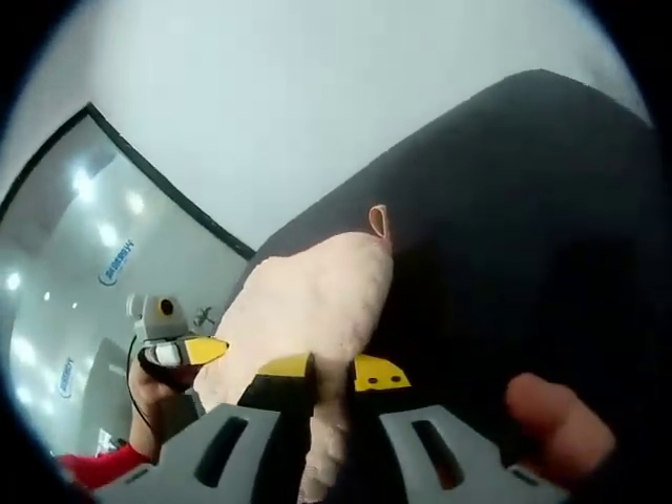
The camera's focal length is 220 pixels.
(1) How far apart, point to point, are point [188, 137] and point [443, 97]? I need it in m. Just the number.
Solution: 0.815
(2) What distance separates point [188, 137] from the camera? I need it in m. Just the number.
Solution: 0.602
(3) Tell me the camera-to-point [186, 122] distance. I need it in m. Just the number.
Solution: 0.551
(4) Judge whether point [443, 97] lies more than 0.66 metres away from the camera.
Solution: no
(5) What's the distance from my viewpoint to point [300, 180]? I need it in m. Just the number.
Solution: 0.651
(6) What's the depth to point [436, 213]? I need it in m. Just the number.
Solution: 0.206
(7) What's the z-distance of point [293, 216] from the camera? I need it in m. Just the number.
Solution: 0.794
